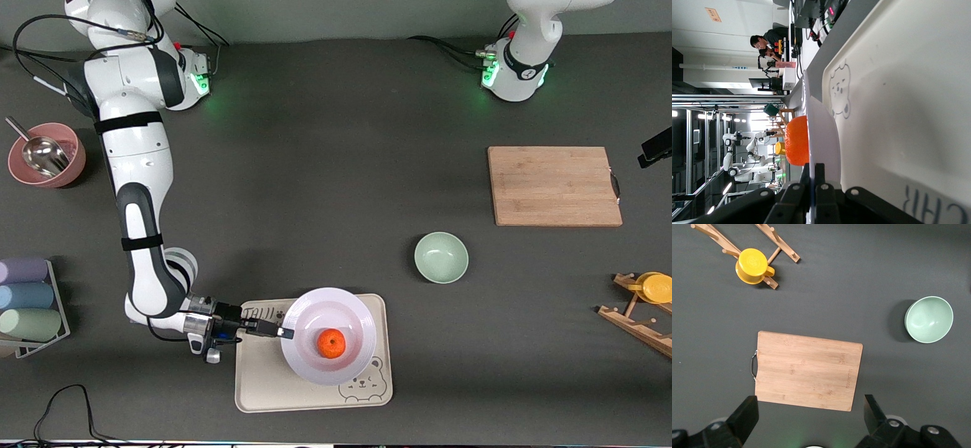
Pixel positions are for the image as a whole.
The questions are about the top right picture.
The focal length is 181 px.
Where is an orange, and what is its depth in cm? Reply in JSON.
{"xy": [796, 140], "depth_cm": 20.4}
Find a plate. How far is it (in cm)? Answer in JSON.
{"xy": [824, 135], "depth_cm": 18.1}
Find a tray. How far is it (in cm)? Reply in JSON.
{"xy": [905, 94], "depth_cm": 16.3}
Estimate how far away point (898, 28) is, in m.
0.173
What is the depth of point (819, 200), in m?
0.104
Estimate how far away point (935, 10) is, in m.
0.133
